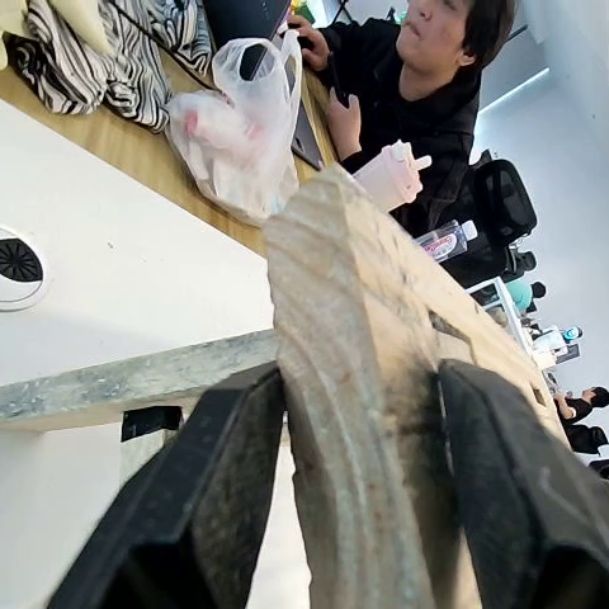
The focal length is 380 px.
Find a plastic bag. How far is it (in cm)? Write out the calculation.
Position in the image: (232, 136)
Edges: (230, 212), (236, 40)
Span in the image = √((236 − 230)² + (212 − 40)²) = 172 px
Physical span ≈ 17.6 cm
Distance from the camera = focal length × physical span ÷ span in the image = 380 × 17.6 ÷ 172 = 38.9 cm
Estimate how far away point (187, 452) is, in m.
0.06
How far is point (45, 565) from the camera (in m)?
0.19
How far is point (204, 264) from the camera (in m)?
0.34
